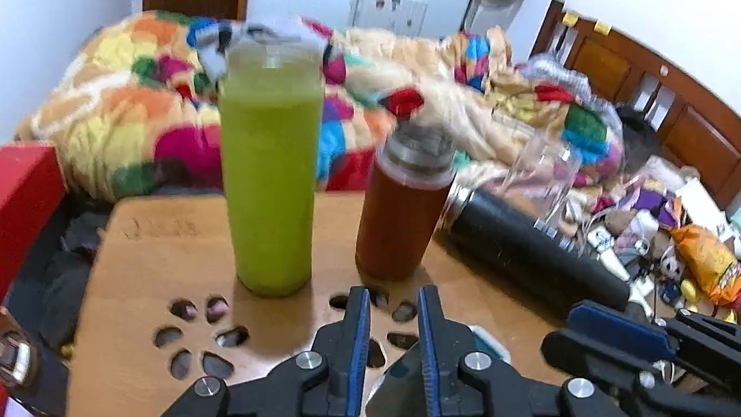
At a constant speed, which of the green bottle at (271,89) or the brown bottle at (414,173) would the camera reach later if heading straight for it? the brown bottle
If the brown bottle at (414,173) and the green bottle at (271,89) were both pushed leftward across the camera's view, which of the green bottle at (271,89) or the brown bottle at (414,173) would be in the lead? the green bottle
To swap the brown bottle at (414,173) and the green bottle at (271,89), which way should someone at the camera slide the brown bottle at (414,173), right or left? left
